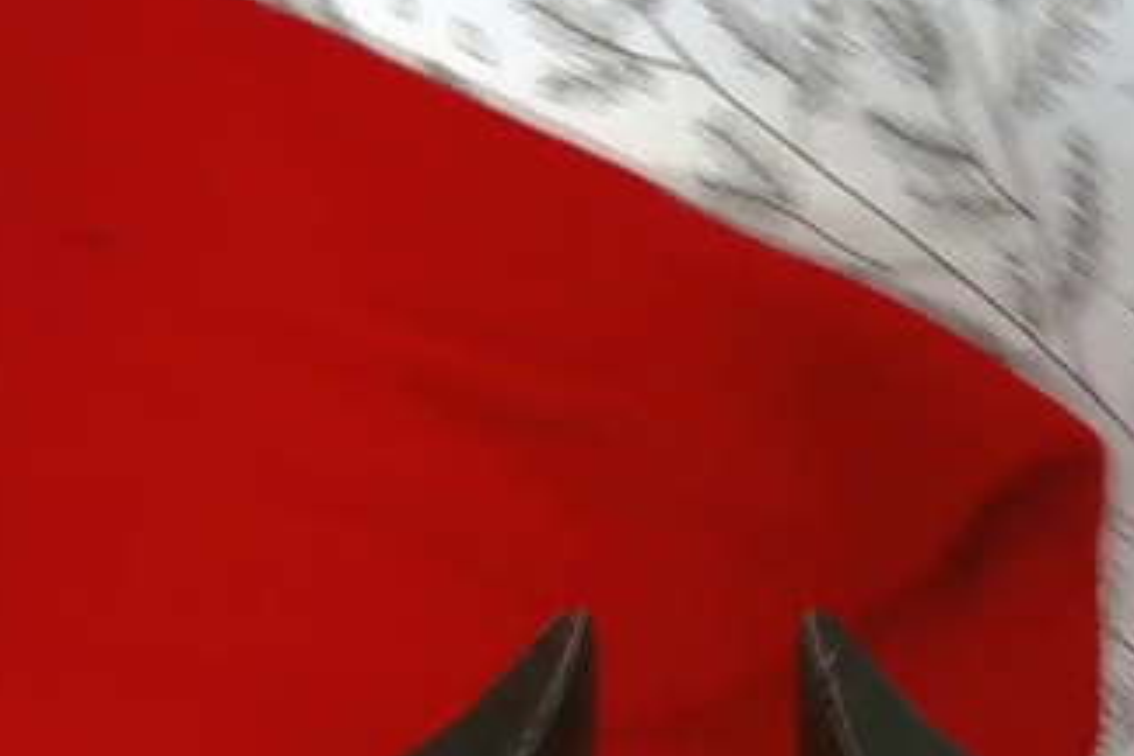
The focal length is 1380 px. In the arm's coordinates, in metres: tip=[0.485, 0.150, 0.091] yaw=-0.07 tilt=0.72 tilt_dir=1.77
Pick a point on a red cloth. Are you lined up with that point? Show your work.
Red cloth: pixel (124, 393)
Spot straight below the gripper: (801, 501)
Error right in the image ≈ -0.118 m
Error up in the image ≈ 0.015 m
Image right, in the arm's axes = (cos(yaw), sin(yaw)) = (cos(-0.07), sin(-0.07)) = (0.998, -0.070)
Image up, in the arm's axes = (-sin(yaw), cos(yaw)) = (0.070, 0.998)
Move = error right × image right + error up × image up = -0.118 × (0.998, -0.070) + 0.015 × (0.070, 0.998) = (-0.117, 0.023) m
Target = tip + move = (0.485, 0.150) + (-0.117, 0.023) = (0.368, 0.173) m
Length of the move = √((-0.117)² + 0.023²) = 0.119 m
Lined up (within 0.02 m)? 0.119 ≥ 0.02, so no
